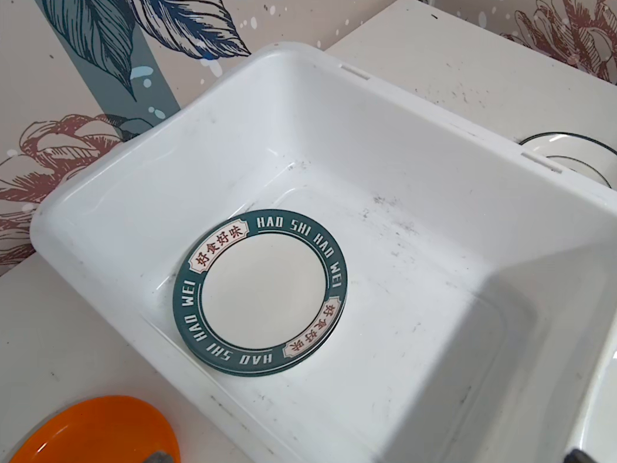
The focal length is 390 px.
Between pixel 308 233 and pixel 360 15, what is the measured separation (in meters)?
0.49

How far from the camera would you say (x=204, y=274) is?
1.488 ft

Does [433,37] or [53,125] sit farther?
[433,37]

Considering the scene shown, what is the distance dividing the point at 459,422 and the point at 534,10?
0.70 metres

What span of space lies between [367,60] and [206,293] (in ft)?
1.52

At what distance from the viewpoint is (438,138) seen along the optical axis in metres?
0.38

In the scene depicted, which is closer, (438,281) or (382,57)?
(438,281)

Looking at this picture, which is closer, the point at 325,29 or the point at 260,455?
the point at 260,455

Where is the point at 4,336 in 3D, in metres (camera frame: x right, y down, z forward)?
(-0.310, 0.103, 0.460)

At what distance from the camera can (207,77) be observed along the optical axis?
23.45 inches

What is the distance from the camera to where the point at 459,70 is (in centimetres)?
64.7

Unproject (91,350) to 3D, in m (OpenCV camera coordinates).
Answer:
(-0.217, 0.114, 0.440)

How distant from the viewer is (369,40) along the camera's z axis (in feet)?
2.35

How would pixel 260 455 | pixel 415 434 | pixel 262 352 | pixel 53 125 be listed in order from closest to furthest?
1. pixel 260 455
2. pixel 415 434
3. pixel 262 352
4. pixel 53 125

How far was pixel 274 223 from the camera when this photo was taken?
0.48 metres

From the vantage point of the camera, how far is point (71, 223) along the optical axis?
363mm

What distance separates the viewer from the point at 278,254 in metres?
0.47

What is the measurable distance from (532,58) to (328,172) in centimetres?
44.0

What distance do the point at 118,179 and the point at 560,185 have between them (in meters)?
0.39

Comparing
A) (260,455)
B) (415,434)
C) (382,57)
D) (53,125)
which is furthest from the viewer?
(382,57)

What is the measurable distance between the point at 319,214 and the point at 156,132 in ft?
0.66

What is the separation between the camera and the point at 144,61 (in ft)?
1.73

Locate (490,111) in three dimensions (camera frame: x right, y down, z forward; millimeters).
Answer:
(285, -176, 587)
